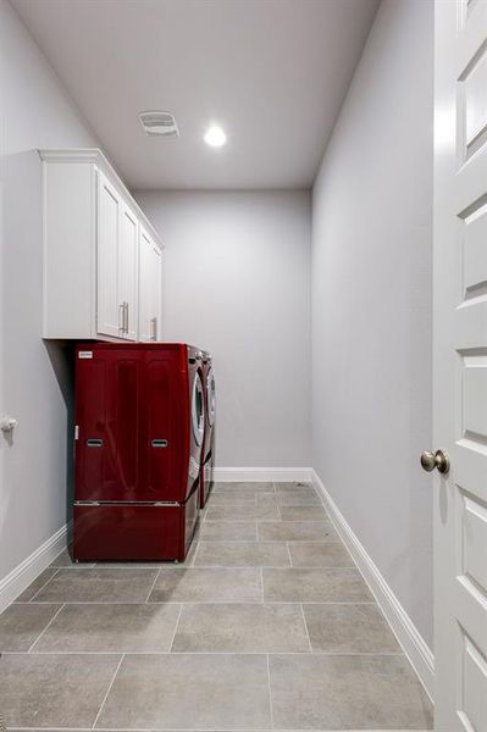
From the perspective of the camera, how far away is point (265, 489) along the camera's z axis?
143 inches

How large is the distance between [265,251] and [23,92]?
231 centimetres

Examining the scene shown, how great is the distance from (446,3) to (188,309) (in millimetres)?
3114

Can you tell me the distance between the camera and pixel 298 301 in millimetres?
3906

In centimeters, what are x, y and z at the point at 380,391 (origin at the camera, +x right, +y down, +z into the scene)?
(64, 12, 186)

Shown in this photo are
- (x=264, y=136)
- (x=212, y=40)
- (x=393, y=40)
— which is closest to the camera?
(x=393, y=40)

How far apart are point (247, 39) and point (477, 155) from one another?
72.2 inches

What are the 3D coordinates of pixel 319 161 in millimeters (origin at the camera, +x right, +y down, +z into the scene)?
(632, -1707, 3340)

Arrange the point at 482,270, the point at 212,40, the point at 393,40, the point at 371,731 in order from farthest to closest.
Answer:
the point at 212,40
the point at 393,40
the point at 371,731
the point at 482,270

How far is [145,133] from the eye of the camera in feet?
9.62

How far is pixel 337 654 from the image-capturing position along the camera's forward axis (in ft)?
5.01

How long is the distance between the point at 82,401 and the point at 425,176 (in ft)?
6.55

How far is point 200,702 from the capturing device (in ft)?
4.31

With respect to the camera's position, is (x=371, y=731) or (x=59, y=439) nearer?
(x=371, y=731)

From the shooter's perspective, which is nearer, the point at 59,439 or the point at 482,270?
the point at 482,270

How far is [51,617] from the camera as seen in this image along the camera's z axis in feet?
5.79

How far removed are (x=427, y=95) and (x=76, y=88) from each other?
7.00ft

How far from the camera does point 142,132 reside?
115 inches

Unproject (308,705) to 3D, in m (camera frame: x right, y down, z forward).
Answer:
(0.21, 1.11, 1.31)

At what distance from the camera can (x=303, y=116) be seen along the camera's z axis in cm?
275

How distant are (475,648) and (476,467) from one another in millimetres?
400

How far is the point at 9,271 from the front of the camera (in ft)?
6.23

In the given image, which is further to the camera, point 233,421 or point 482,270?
point 233,421
